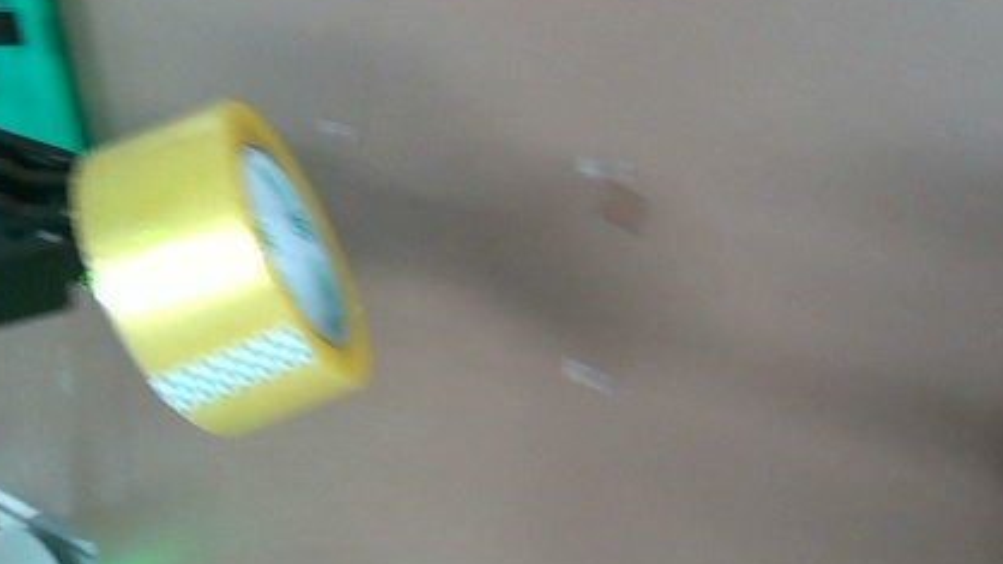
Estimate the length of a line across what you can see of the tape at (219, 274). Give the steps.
Real size ≈ 9.2 cm
Edge pixels: (159, 126), (276, 420)
Size in pixels = √((276 − 159)² + (420 − 126)²) = 316 px
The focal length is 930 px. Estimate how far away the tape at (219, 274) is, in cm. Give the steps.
Depth = focal length × real size / size in pixels = 930 × 9.2 / 316 = 27.1 cm
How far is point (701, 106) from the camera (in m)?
0.50
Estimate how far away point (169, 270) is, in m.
0.25
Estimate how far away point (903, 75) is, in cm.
44.7
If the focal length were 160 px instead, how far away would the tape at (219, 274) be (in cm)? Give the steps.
Depth = focal length × real size / size in pixels = 160 × 9.2 / 316 = 4.7 cm
